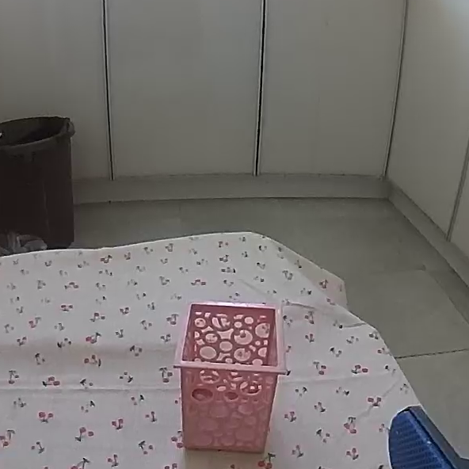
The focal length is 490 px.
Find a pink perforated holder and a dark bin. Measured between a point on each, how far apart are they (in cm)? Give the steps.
Pink perforated holder: pixel (218, 396), depth ≈ 34.4 cm
Dark bin: pixel (20, 156), depth ≈ 96.9 cm
Offset in the image plane ≈ 51.6 cm
Depth offset = 96.9 − 34.4 = 62.5 cm
Total distance = √(offset in the image plane² + depth offset²) = √(51.6² + 62.5²) = 81.0 cm
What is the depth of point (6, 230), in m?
1.072
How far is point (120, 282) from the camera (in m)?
0.580
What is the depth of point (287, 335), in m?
0.504
